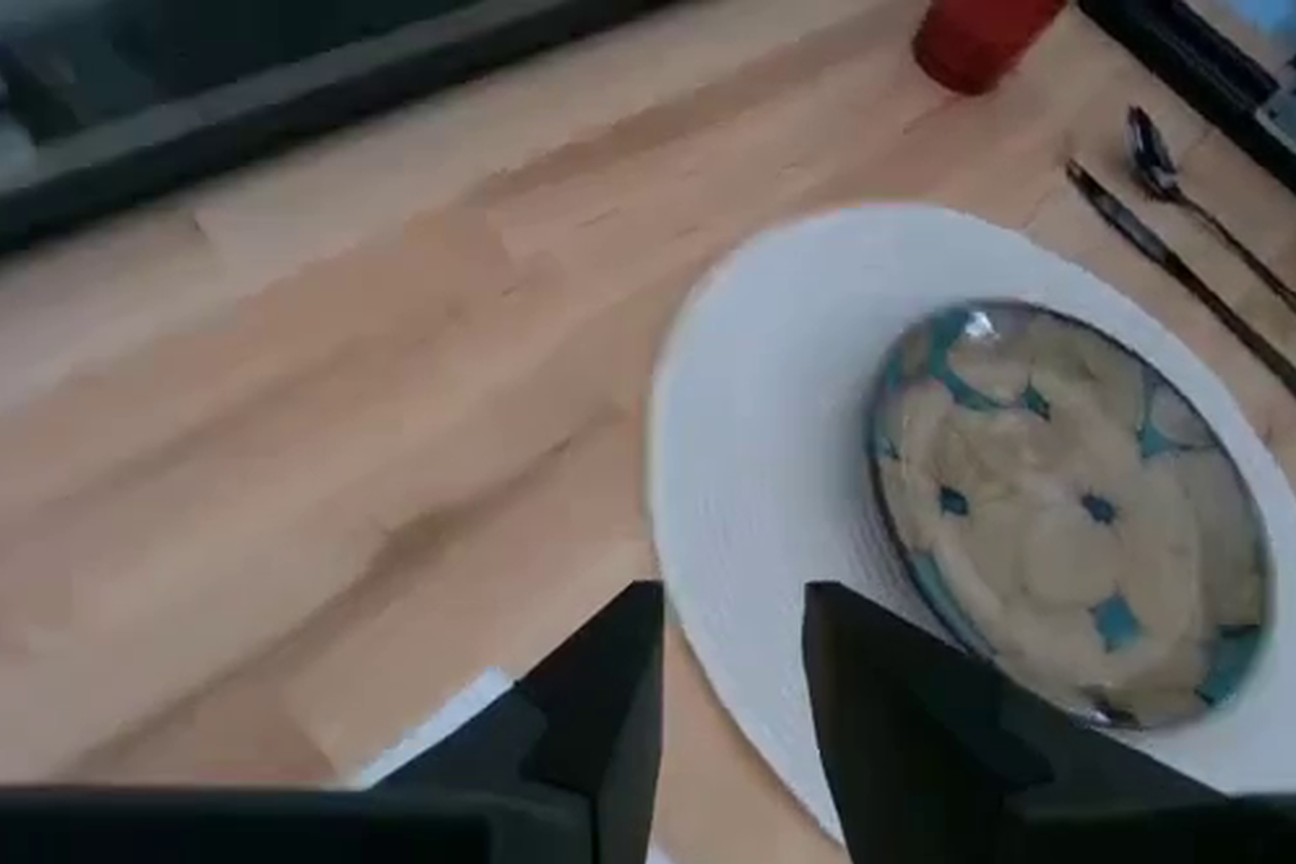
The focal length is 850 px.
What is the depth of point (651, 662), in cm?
8.5
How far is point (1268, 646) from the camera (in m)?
0.42
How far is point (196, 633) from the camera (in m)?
0.28
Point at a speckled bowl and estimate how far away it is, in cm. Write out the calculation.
Location: (1065, 506)
Edge pixels: (895, 342), (1239, 686)
Apparent size = √((1239 - 895)² + (686 - 342)²) = 486 px
Real size ≈ 21.6 cm
Distance from the camera = focal length × real size / apparent size = 850 × 21.6 / 486 = 37.8 cm
